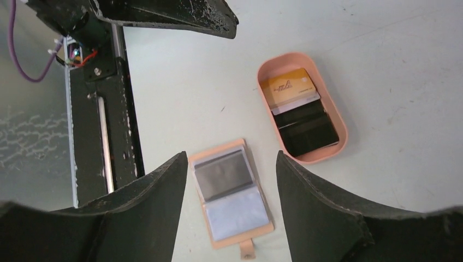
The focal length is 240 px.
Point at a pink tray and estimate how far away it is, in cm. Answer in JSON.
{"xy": [291, 61], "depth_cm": 42.2}
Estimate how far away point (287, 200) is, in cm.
12.0
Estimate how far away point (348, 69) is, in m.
0.43
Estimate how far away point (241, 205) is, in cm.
38.0
